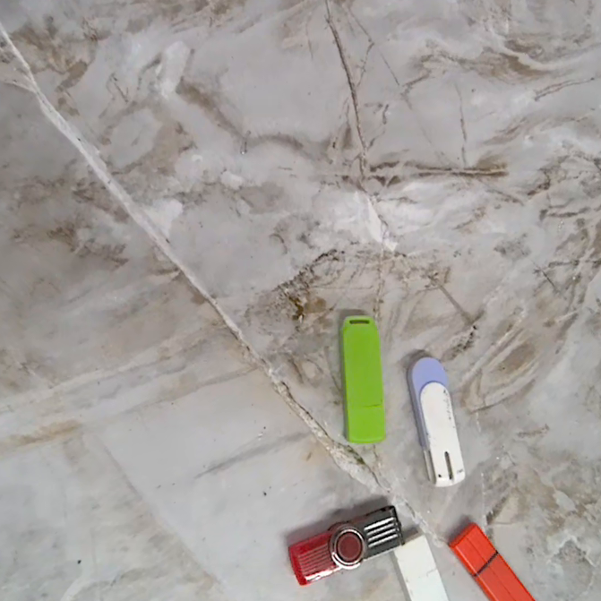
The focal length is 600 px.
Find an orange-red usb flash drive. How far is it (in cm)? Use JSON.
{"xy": [488, 568], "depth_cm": 29.1}
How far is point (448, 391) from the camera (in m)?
0.307
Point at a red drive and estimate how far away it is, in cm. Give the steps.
Location: (363, 537)
Opposite edges: (291, 565), (398, 525)
Size in pixels = √((398 - 291)² + (565 - 525)²) = 114 px
Physical size ≈ 5.3 cm
Depth = focal length · physical size / size in pixels = 600 · 5.3 / 114 = 27.9 cm
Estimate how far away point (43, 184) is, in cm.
28.8
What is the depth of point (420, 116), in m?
0.325
